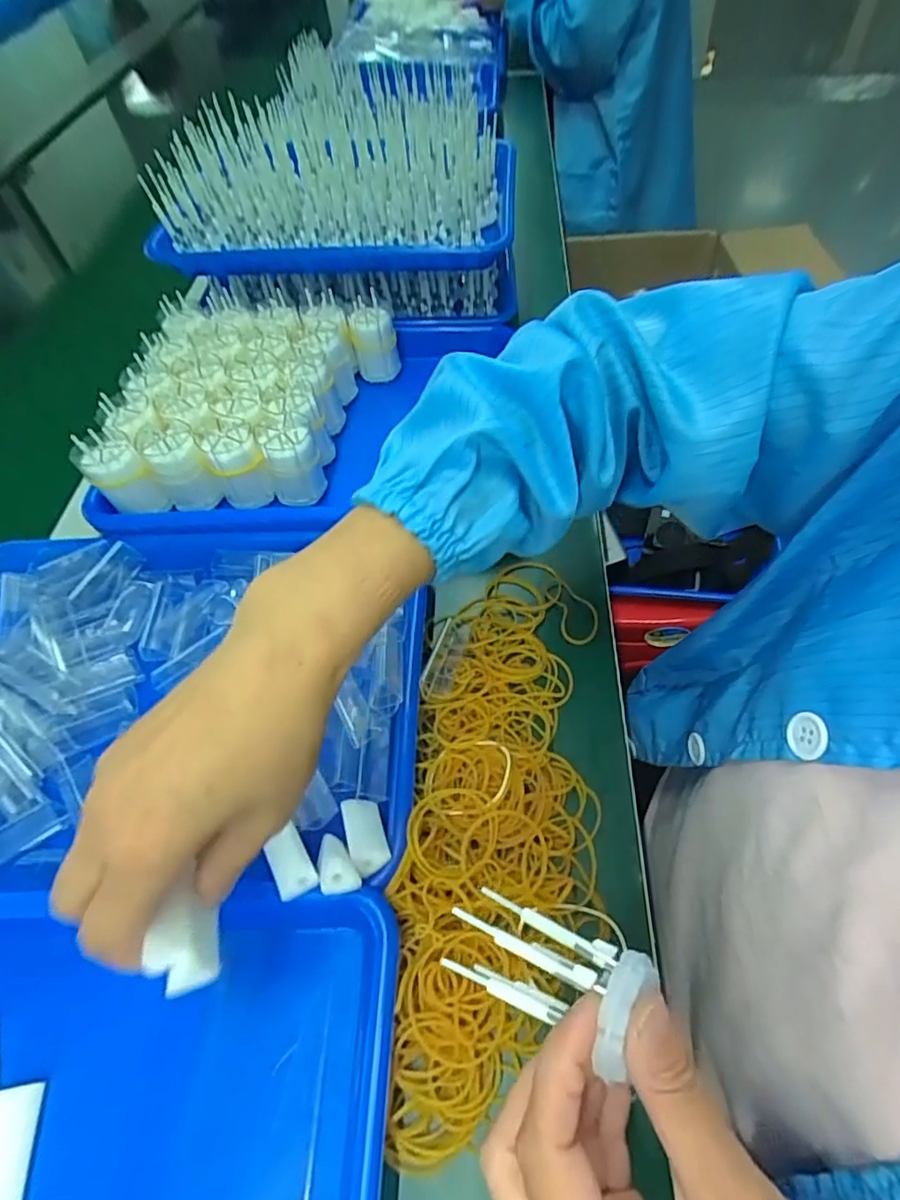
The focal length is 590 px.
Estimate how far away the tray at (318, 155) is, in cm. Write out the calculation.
Edges: (142, 170), (495, 165)
Actual size ~ 35.1 cm
Size in pixels = sqrt((495 - 142)**2 + (170 - 165)**2) = 353 px
Depth = focal length * actual size / size in pixels = 590 * 35.1 / 353 = 58.7 cm
